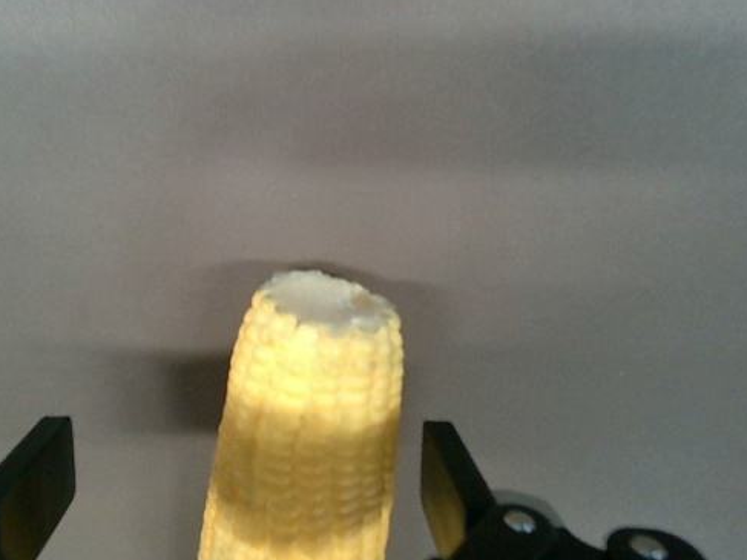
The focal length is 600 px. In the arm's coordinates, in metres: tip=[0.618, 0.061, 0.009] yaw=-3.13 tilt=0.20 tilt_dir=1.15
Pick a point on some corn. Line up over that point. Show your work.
Corn: at (299, 496)
Going straight down, the gripper lands at: (253, 434)
Error right in the image: about 0.015 m
Error up in the image: about 0.005 m, ignoring height (the point only appears below the landing spot because of the viewpoint)
Image right, in the arm's axes = (cos(yaw), sin(yaw)) = (cos(-3.13), sin(-3.13)) = (-1.000, -0.012)
Image up, in the arm's axes = (-sin(yaw), cos(yaw)) = (0.012, -1.000)
Move = error right * image right + error up * image up = 0.015 * (-1.000, -0.012) + 0.005 * (0.012, -1.000) = (-0.015, -0.005) m
New position = tip + move = (0.618, 0.061) + (-0.015, -0.005) = (0.603, 0.056) m
Length of the move = sqrt((-0.015)^2 + (-0.005)^2) = 0.016 m
Already lined up (within 0.02 m)? 0.016 < 0.02, so yes
